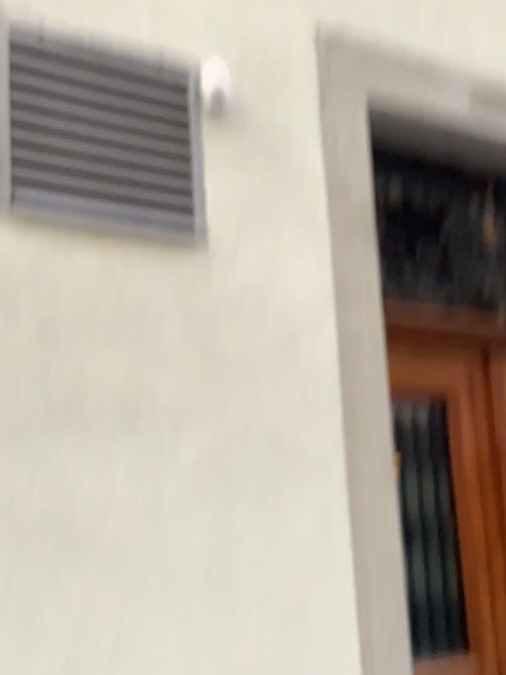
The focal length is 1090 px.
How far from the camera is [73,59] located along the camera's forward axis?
2.71 metres

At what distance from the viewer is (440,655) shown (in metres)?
3.58

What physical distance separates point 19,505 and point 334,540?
0.93 meters

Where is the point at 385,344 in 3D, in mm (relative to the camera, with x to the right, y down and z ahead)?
(434, 24, 3605)

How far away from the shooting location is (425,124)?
11.8 feet

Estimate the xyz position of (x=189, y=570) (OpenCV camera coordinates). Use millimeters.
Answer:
(-155, 566, 2640)

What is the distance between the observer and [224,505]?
2.74 m

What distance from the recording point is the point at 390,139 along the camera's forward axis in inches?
146

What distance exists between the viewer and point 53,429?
248cm

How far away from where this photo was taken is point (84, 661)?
2.42 m

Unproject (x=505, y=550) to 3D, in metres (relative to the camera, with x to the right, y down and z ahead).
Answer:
(0.88, 0.74, 3.83)

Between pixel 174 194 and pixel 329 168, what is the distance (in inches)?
21.2

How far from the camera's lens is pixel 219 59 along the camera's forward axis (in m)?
3.02

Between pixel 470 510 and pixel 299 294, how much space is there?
1213 millimetres

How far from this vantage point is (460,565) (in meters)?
3.73
